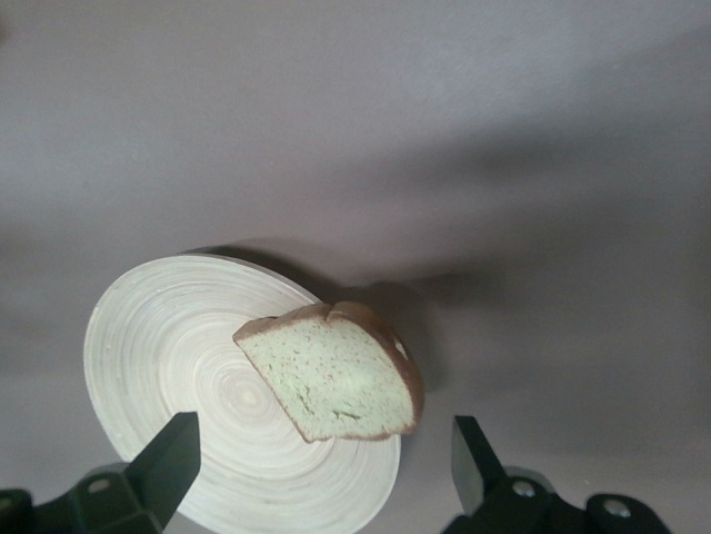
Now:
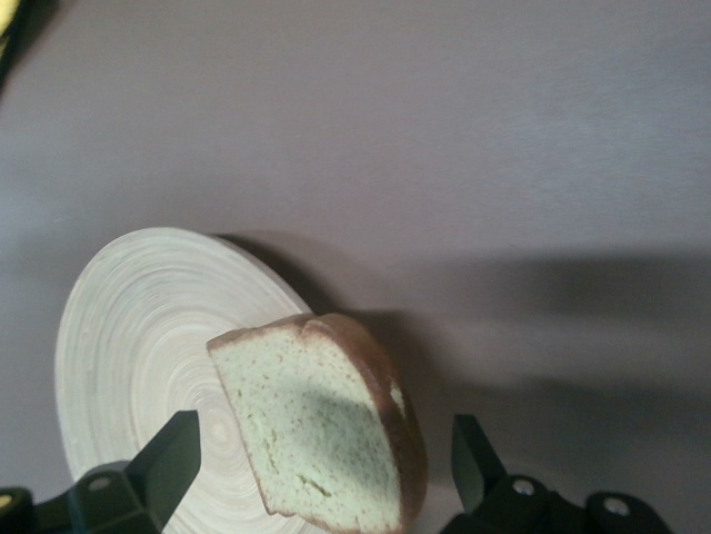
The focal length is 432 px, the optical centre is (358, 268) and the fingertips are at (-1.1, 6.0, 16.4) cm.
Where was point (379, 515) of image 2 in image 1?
[399, 420]
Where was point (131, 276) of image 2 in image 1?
[146, 296]
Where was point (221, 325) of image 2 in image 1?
[237, 319]
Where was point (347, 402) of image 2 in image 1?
[367, 358]
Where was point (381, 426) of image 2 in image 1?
[394, 368]
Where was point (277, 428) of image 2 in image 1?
[310, 384]
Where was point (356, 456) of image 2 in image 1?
[378, 389]
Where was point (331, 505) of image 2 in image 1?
[362, 423]
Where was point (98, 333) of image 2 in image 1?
[120, 346]
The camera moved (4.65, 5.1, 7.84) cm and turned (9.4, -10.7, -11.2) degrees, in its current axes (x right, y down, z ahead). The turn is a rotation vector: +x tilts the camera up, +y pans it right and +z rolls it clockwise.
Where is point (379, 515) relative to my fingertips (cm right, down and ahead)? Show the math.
In image 1: (399, 420)
Lens distortion: small
Without the rotation = (399, 420) rotated by (-9.4, 10.7, 11.2) degrees = (447, 526)
Parallax in x = 447 - 379 = 68 px
Pixels from centre = 447 - 358 = 89 px
Depth = (focal length * move right - pixels from centre * move ahead) / parallax = (432 * 4.65 - 89 * 7.84) / 68 = (2008.8 - 697.76) / 68 = 1311.04 / 68 = 19.3 cm
Right of the camera: about 1.0 cm
Down from the camera: about 11.2 cm
From the fingertips = (right, down, depth) - fingertips = (1.0, 11.2, 19.3) - (-1.1, 6.0, 16.4) = (2.1, 5.2, 2.9) cm
Between the fingers? no
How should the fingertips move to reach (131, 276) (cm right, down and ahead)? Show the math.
In image 1: (146, 296)
Lens distortion: small
Without the rotation = (146, 296) rotated by (-9.4, 10.7, 11.2) degrees = (228, 331)
Parallax in x = 228 - 131 = 97 px
Pixels from centre = 228 - 358 = -130 px
Depth = (focal length * move right - pixels from centre * move ahead) / parallax = (432 * 4.65 - (-130) * 7.84) / 97 = (2008.8 - (-1019.2)) / 97 = 3028 / 97 = 31.2 cm
Right of the camera = (x - centre x) * depth / focal length = (131 - 358) * 31.2 / 432 = -16.4 cm
Down from the camera = (y - centre y) * depth / focal length = (276 - 268) * 31.2 / 432 = 0.6 cm
From the fingertips = (right, down, depth) - fingertips = (-16.4, 0.6, 31.2) - (-1.1, 6.0, 16.4) = (-15.3, -5.4, 14.8) cm
Between the fingers? no
